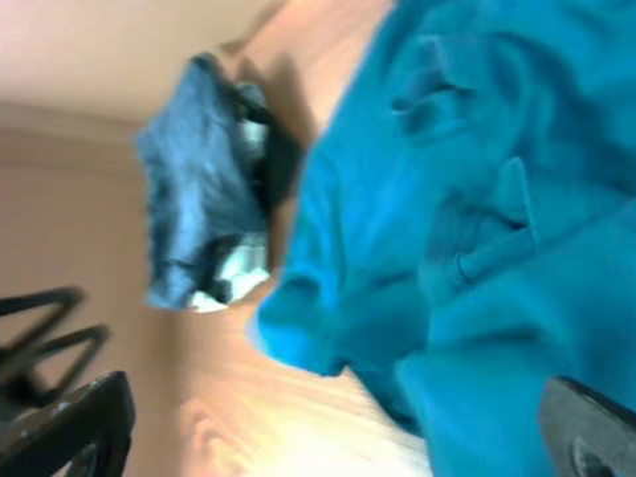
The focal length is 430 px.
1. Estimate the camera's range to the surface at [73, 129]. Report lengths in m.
~0.797 m
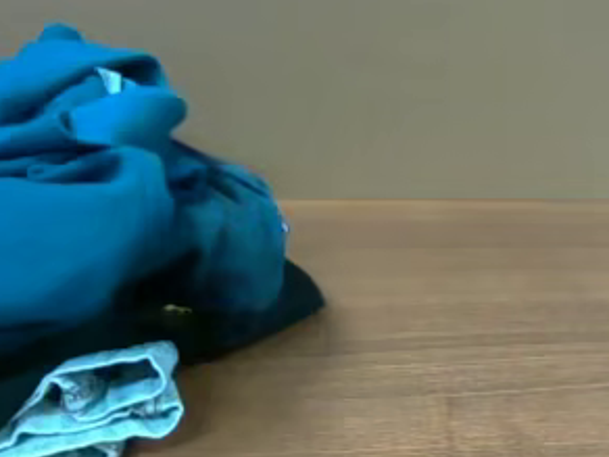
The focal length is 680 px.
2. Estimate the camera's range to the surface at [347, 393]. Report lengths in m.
~0.377 m
